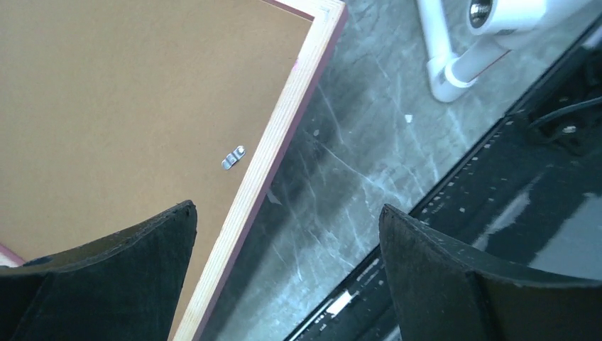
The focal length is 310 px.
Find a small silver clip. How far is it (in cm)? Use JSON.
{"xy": [237, 154], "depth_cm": 23.3}
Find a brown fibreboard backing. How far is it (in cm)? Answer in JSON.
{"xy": [143, 81], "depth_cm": 25.1}
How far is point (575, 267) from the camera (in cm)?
31.5
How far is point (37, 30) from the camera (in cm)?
27.4
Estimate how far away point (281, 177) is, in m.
0.341
